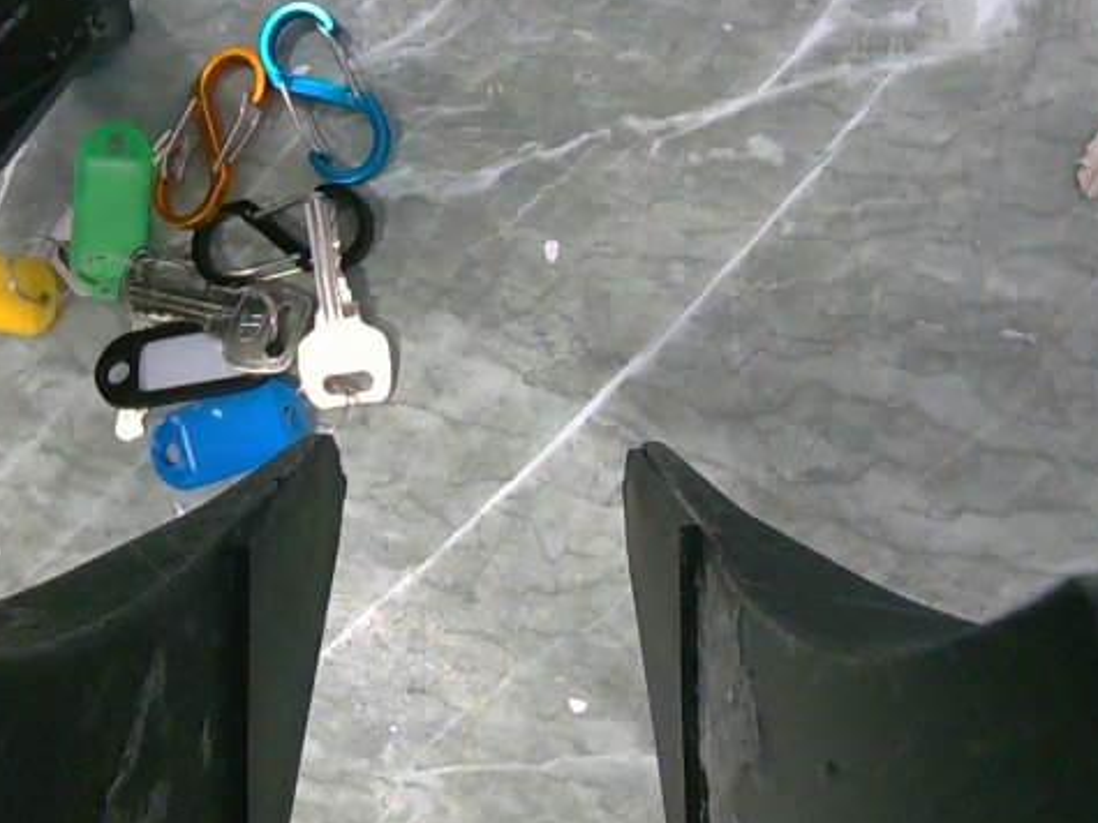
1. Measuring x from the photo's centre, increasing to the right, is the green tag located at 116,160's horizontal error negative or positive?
negative
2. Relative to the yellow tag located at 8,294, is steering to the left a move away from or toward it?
toward
